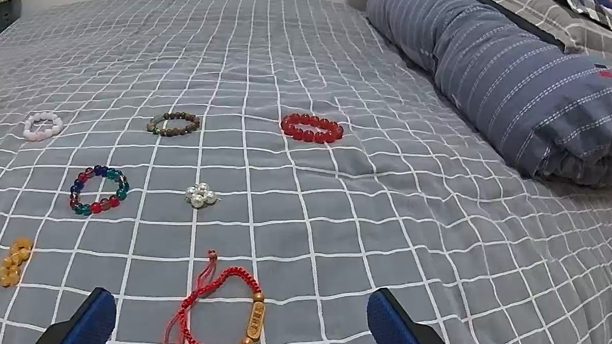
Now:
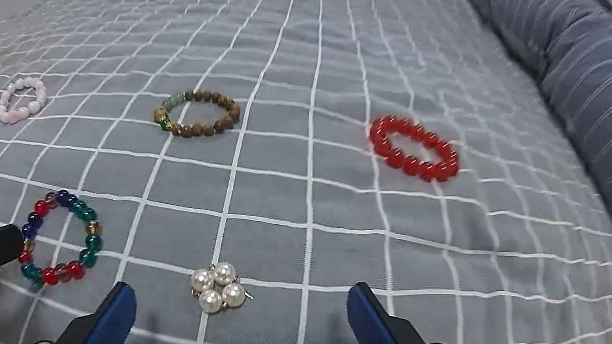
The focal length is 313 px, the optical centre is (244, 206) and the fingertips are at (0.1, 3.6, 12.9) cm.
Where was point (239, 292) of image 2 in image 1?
[213, 195]
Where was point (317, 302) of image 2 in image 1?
[256, 198]
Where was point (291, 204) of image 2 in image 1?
[236, 160]
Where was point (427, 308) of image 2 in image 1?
[326, 199]
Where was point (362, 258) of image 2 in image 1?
[280, 179]
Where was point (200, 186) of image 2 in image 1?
[182, 156]
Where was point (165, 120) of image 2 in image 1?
[155, 128]
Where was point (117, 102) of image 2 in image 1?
[119, 123]
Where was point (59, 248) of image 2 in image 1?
[99, 195]
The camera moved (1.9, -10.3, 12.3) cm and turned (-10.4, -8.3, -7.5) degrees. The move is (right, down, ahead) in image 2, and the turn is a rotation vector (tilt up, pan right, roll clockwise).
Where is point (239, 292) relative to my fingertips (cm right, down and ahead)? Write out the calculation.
In image 1: (213, 195)
Lens distortion: small
With the camera's turn undone = (213, 195) rotated by (10.4, 8.3, 7.5) degrees = (264, 136)
Shift in y = 136 - 292 = -156 px
Pixels from centre = 136 - 206 = -70 px
Depth = (focal length · move down - pixels from centre · move ahead) / shift = (313 · (-10.3) - (-70) · 12.3) / (-156) = (-3223.9 - (-861)) / (-156) = -2362.9 / (-156) = 15.1 cm
Right of the camera = (x - centre x) · depth / focal length = (239 - 244) · 15.1 / 313 = -0.2 cm
Down from the camera = (y - centre y) · depth / focal length = (292 - 206) · 15.1 / 313 = 4.1 cm
Offset = (right, down, depth) - fingertips = (-0.2, 4.1, 15.1) - (0.1, 3.6, 12.9) = (-0.3, 0.5, 2.2) cm
Between the fingers? no
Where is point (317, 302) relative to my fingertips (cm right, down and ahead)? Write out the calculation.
In image 1: (256, 198)
Lens distortion: small
With the camera's turn undone = (256, 198) rotated by (10.4, 8.3, 7.5) degrees = (308, 144)
Shift in y = 144 - 302 = -158 px
Pixels from centre = 144 - 206 = -62 px
Depth = (focal length · move down - pixels from centre · move ahead) / shift = (313 · (-10.3) - (-62) · 12.3) / (-158) = (-3223.9 - (-762.6)) / (-158) = -2461.3 / (-158) = 15.6 cm
Right of the camera ≈ 3.8 cm
Down from the camera ≈ 5.0 cm
Offset = (right, down, depth) - fingertips = (3.8, 5.0, 15.6) - (0.1, 3.6, 12.9) = (3.7, 1.4, 2.7) cm
Between the fingers? no
